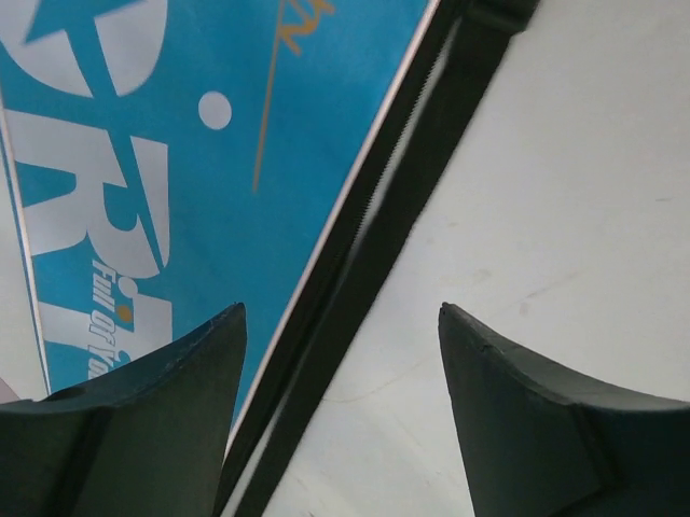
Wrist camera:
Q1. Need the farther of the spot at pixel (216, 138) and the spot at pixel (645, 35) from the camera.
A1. the spot at pixel (216, 138)

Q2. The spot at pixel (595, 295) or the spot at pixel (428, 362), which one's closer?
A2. the spot at pixel (595, 295)

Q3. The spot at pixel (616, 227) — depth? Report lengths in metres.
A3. 0.167 m

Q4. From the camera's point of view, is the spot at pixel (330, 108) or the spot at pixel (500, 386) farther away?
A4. the spot at pixel (330, 108)

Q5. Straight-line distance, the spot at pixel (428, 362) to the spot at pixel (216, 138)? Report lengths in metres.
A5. 0.150 m

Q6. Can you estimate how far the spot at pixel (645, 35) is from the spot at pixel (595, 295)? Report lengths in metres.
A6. 0.099 m

